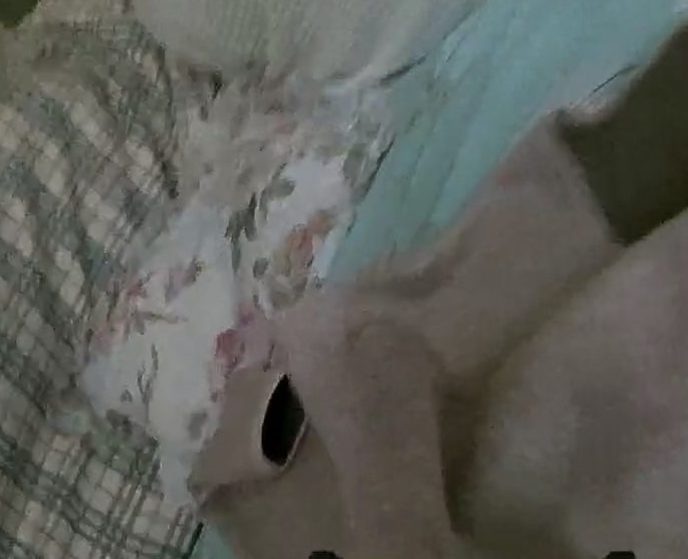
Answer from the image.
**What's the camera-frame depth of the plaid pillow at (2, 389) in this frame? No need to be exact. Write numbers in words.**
Fifty-six centimetres.

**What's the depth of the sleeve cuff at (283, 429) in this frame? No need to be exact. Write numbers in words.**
Forty-five centimetres.

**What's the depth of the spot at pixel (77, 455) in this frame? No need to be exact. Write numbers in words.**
Sixty centimetres.

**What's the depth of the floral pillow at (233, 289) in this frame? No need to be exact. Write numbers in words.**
Fifty-eight centimetres.

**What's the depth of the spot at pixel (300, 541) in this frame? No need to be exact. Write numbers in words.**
Thirty-five centimetres.

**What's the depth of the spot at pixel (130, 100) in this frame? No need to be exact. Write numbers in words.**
Seventy-one centimetres.

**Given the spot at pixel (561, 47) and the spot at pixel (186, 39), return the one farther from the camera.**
The spot at pixel (186, 39).

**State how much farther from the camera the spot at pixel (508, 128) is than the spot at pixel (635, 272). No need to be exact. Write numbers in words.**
Sixteen centimetres.

